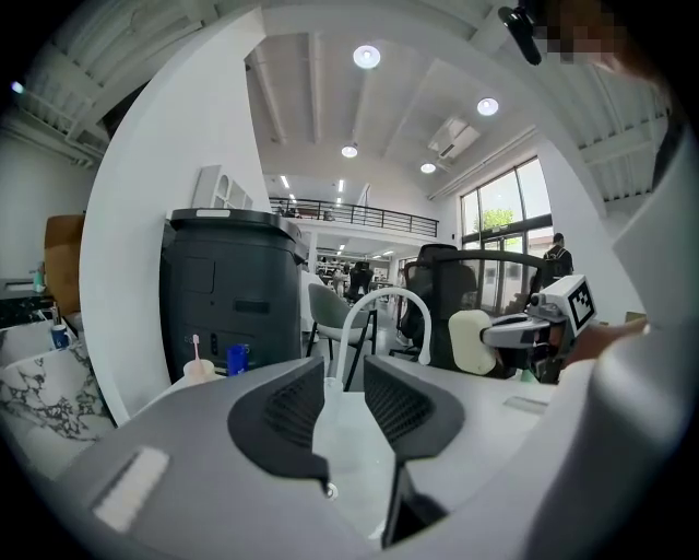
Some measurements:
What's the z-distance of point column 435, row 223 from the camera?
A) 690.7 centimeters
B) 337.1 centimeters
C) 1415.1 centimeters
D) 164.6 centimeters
A
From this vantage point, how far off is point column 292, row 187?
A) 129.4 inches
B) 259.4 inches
B
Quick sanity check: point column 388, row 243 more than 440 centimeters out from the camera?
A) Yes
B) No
A
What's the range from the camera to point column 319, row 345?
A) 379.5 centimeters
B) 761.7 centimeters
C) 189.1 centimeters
C
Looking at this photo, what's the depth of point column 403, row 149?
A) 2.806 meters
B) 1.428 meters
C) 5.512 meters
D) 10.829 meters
C
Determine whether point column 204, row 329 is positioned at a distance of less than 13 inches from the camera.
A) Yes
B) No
B
